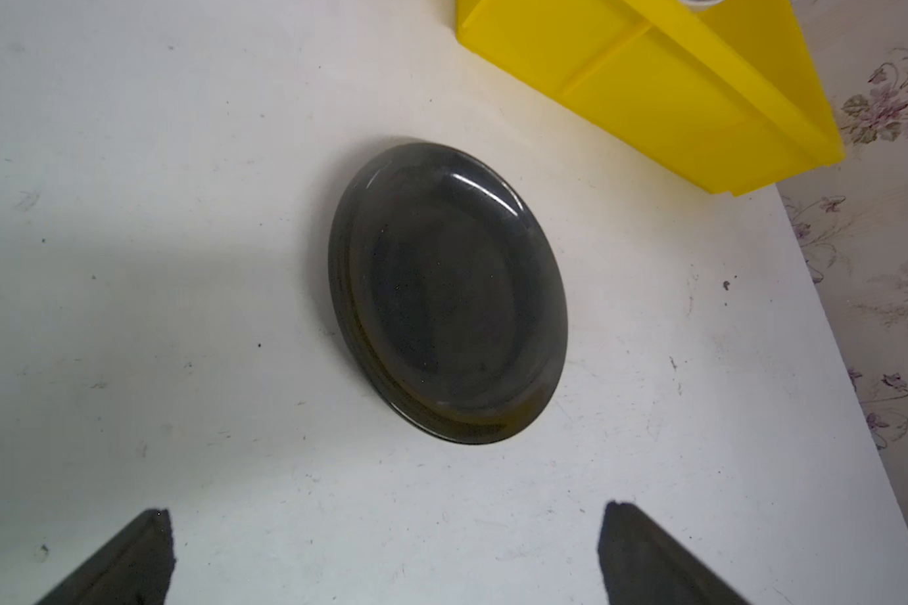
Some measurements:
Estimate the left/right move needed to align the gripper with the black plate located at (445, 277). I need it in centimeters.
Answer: Just about 3 centimeters to the right.
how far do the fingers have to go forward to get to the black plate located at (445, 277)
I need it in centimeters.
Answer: Approximately 15 centimeters.
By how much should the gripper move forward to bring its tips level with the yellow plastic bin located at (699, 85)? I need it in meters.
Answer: Something like 0.28 meters.
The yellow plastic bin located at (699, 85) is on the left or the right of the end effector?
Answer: For the yellow plastic bin located at (699, 85), it's right.
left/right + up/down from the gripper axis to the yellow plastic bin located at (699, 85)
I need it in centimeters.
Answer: To line the gripper up with the yellow plastic bin located at (699, 85) in its own frame, it should move 23 centimeters to the right and 6 centimeters up.
